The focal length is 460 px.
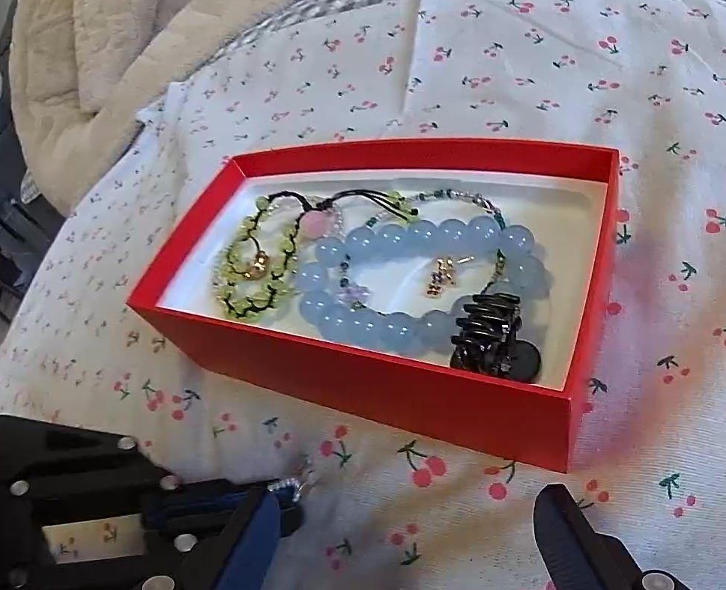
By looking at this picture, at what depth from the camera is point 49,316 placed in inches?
15.20

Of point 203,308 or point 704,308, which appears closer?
point 704,308

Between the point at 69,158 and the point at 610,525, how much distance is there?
2.591 feet

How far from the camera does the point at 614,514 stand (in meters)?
0.11

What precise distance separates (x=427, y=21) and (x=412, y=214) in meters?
0.21

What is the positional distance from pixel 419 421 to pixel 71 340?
0.30 meters

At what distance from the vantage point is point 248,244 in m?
0.20

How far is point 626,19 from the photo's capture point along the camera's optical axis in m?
0.23

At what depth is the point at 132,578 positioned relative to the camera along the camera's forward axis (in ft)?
0.36

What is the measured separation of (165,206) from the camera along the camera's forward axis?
0.35 meters

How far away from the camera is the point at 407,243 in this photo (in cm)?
16.0

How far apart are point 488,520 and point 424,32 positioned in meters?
0.31

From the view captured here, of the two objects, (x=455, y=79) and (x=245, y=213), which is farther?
(x=455, y=79)

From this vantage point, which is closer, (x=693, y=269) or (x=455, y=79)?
(x=693, y=269)

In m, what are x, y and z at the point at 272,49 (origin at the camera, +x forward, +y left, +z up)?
(0.382, 0.087, 0.231)

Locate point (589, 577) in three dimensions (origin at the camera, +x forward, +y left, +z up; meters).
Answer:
(0.066, -0.042, -0.052)

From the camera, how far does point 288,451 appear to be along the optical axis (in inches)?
6.77

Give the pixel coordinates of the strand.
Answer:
[290, 485]
